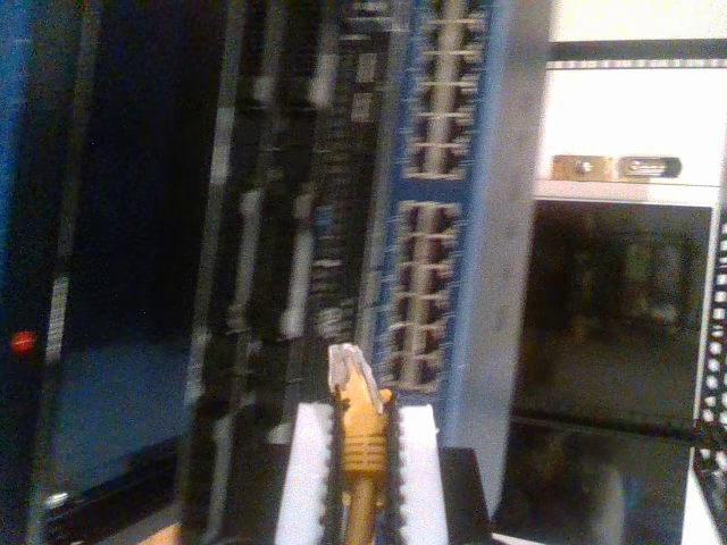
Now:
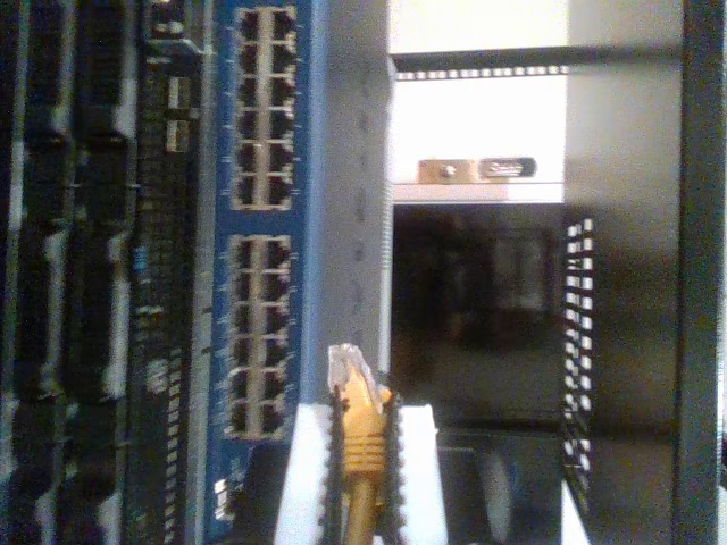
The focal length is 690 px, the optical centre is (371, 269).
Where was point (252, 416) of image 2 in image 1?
[407, 368]
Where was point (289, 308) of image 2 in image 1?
[452, 271]
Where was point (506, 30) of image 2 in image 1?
[668, 18]
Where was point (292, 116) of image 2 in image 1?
[469, 91]
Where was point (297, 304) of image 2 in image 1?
[461, 268]
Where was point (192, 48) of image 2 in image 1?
[382, 26]
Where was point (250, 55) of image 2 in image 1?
[434, 33]
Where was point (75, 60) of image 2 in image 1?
[277, 36]
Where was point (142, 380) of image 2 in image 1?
[315, 326]
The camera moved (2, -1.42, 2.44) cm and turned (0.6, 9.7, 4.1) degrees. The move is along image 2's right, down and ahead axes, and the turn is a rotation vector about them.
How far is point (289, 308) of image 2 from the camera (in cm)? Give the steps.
In image 1: (452, 271)
Lens distortion: small
With the camera's turn undone = (452, 271) rotated by (-0.6, -9.7, -4.1) degrees = (335, 277)
Disparity in x = 335 - 289 = 46 px
Pixels from centre = 335 - 371 = -36 px
Depth = (focal length * move right - pixels from centre * move ahead) / disparity = (690 * 2 - (-36) * 2.44) / 46 = (1380 - (-87.84)) / 46 = 1467.84 / 46 = 31.9 cm
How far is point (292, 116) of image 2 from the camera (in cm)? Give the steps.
In image 1: (469, 91)
Lens distortion: small
With the camera's turn undone = (469, 91) rotated by (-0.6, -9.7, -4.1) degrees = (339, 98)
Disparity in x = 339 - 292 = 47 px
Pixels from centre = 339 - 371 = -32 px
Depth = (focal length * move right - pixels from centre * move ahead) / disparity = (690 * 2 - (-32) * 2.44) / 47 = (1380 - (-78.08)) / 47 = 1458.08 / 47 = 31.0 cm
